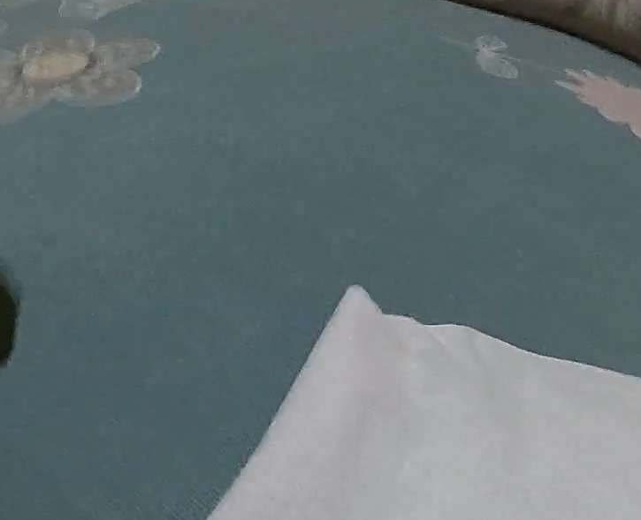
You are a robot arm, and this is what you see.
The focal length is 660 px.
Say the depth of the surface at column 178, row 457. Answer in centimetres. 18.0 centimetres
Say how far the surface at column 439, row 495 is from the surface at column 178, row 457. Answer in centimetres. 7.7 centimetres
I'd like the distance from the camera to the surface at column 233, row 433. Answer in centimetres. 19.1 centimetres
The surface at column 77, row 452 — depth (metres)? 0.176 metres
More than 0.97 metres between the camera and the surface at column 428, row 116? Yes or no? No
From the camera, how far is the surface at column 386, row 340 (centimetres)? 23.3 centimetres
